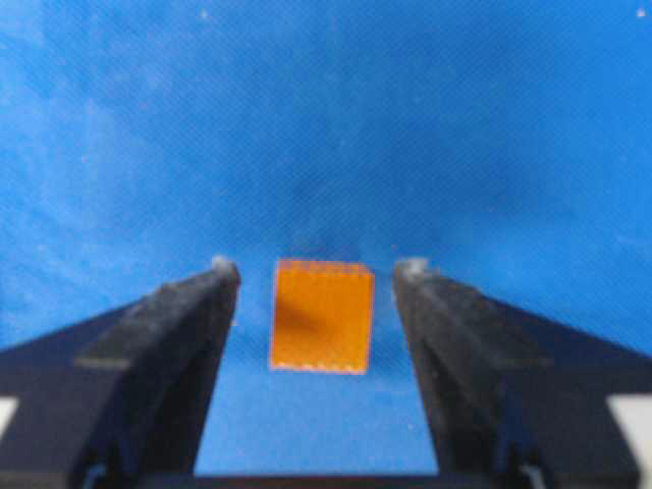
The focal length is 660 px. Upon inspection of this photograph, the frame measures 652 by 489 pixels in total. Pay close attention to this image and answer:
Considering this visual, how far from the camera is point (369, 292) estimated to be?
0.543ft

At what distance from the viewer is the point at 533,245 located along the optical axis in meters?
0.19

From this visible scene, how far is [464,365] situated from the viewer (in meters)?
0.10

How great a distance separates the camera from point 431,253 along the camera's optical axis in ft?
0.62

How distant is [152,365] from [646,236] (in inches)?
6.04

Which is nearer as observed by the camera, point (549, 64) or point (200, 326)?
point (200, 326)

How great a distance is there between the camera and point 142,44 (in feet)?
0.59

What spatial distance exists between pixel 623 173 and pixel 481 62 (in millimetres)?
52

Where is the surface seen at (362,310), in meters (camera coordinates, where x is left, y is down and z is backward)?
(-0.010, 0.014, -0.166)

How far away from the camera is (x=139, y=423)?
93 mm

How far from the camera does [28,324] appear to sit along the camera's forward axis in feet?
0.62

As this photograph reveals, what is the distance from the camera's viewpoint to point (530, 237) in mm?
190

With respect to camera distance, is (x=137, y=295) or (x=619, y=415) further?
(x=137, y=295)

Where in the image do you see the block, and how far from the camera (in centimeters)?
(321,317), 16.6 centimeters

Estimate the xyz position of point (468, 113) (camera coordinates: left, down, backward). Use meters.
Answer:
(-0.041, -0.039, -0.185)

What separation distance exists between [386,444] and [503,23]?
125mm

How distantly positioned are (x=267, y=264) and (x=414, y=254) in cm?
4.2
